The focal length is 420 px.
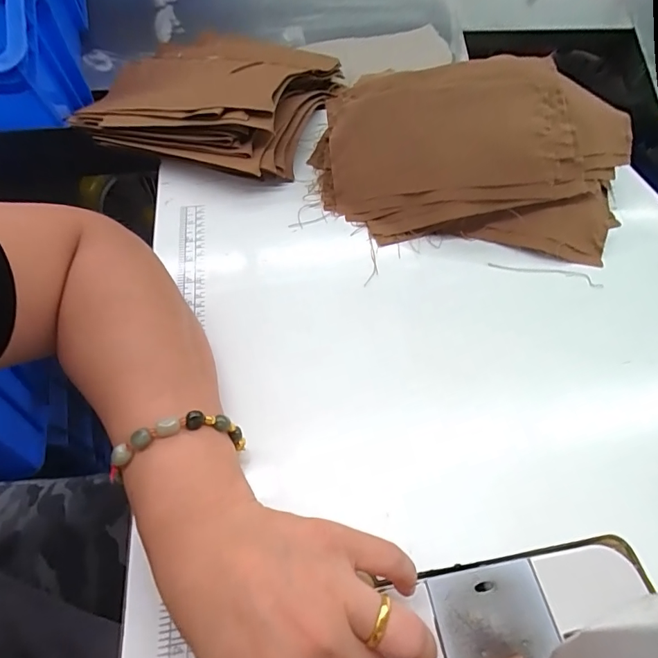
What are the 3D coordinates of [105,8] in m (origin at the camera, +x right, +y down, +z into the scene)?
(-0.337, -0.483, 0.638)

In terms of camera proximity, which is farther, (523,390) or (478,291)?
(523,390)

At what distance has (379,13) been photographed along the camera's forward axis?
0.739 metres

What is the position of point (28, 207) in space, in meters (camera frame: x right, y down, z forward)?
(-0.190, -0.077, 0.268)

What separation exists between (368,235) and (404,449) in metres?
0.257

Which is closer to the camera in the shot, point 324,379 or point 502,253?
point 502,253

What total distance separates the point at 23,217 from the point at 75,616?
0.277m

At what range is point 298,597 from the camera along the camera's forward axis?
0.184 metres

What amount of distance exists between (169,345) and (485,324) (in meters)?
0.313

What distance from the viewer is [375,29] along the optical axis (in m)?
0.752

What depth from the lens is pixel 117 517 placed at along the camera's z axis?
326mm

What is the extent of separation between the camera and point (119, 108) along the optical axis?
449 mm

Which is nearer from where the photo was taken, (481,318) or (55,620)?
(55,620)

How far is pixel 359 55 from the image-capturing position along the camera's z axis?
71.4 cm

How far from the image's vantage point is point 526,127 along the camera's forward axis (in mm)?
390

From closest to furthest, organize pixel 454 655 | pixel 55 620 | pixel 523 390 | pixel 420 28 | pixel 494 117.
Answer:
pixel 454 655
pixel 55 620
pixel 494 117
pixel 523 390
pixel 420 28

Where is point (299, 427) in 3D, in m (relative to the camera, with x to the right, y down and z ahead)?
(-0.035, 0.118, 0.504)

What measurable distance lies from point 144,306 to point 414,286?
0.253 meters

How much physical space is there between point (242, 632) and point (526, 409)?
37.4 cm

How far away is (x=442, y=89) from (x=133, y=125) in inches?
12.48

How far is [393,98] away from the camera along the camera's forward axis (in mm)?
409

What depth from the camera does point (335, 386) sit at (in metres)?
0.490

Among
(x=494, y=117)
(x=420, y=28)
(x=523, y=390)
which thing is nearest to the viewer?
(x=494, y=117)
